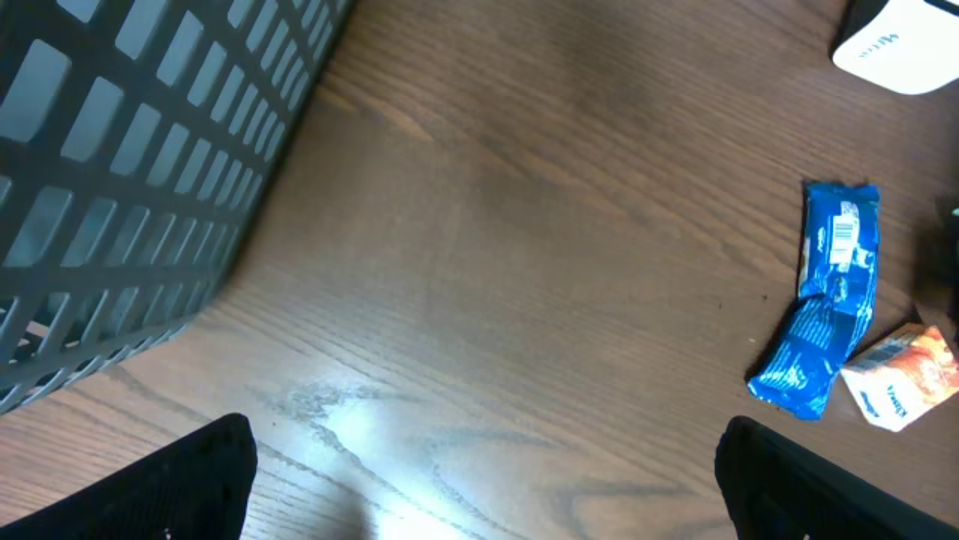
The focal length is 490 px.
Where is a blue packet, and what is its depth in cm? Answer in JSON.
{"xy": [830, 321], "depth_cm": 37.0}
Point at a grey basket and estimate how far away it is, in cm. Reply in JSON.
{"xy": [155, 87], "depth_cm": 17.6}
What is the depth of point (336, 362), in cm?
35.7
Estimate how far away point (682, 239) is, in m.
0.384
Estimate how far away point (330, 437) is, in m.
0.356
